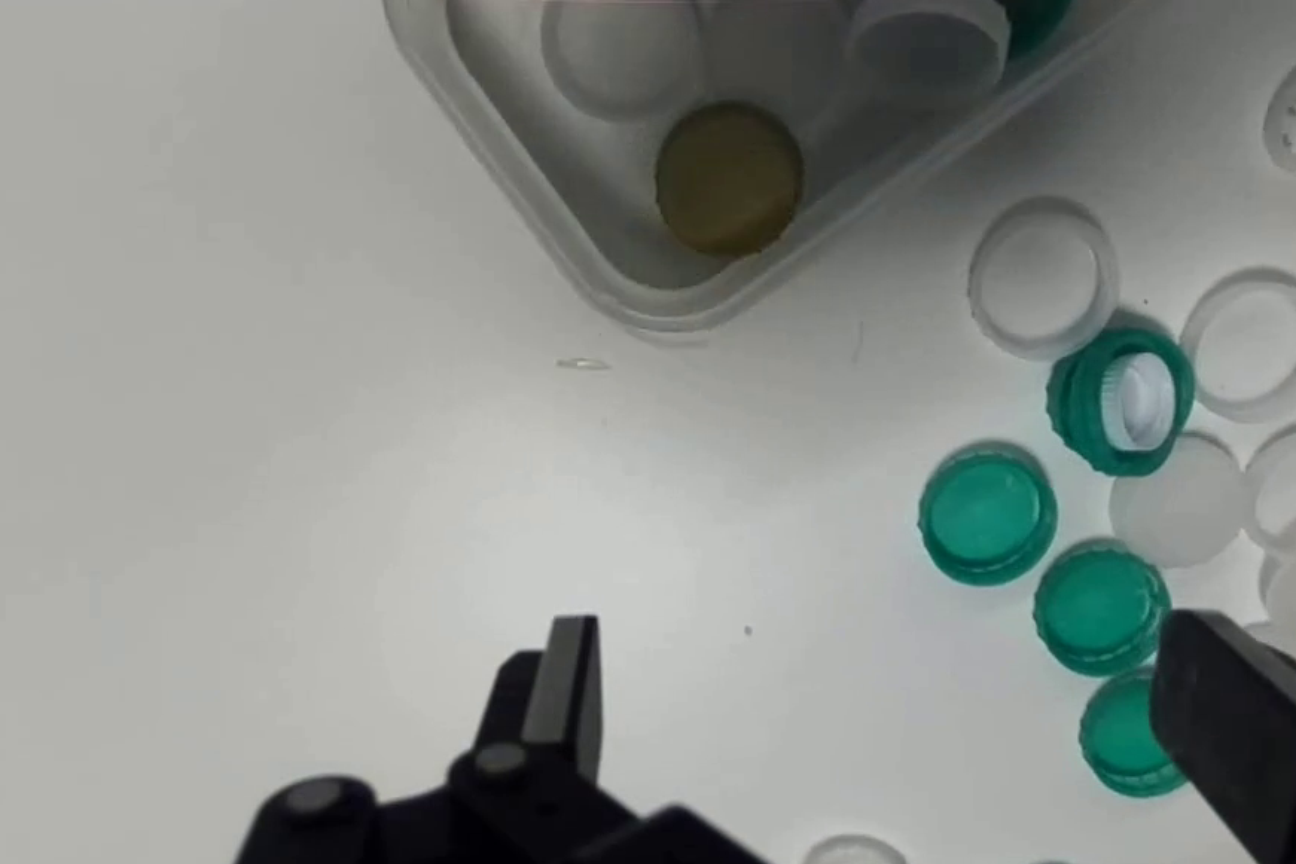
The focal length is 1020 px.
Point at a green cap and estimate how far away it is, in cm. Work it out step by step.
Location: (990, 515)
Edge pixels: (926, 546), (1050, 484)
Apparent size = sqrt((1050 - 926)^2 + (546 - 484)^2) = 139 px
Real size ≈ 4.1 cm
Depth = focal length * real size / apparent size = 1020 * 4.1 / 139 = 30.1 cm
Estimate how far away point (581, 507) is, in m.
0.31
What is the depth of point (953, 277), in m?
0.29
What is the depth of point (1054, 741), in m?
0.34
